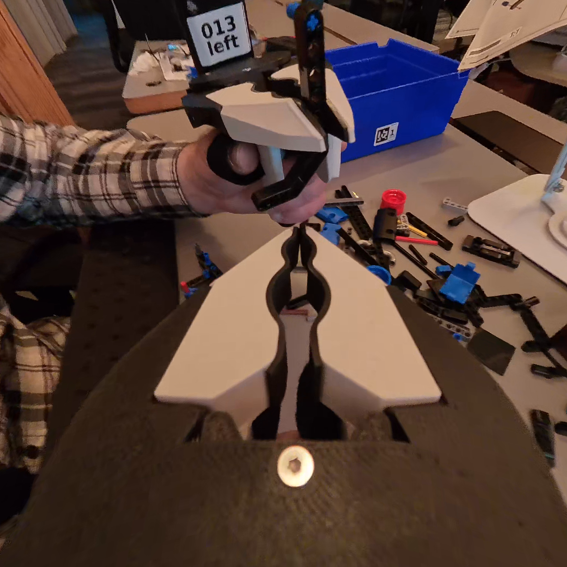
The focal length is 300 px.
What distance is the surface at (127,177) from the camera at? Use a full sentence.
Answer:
Relative to the camera, the surface at (127,177) sits at a depth of 12.2 inches.
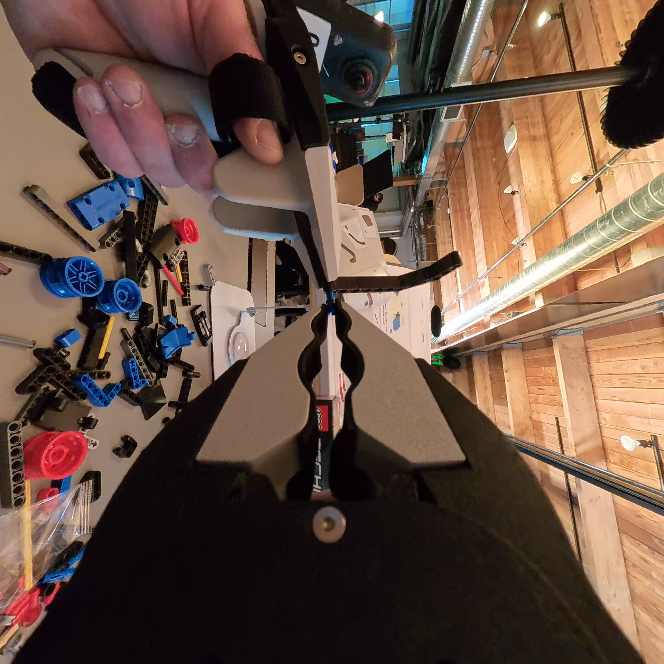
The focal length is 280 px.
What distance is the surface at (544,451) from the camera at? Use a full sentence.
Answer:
Relative to the camera, the surface at (544,451) sits at a depth of 130.4 inches.
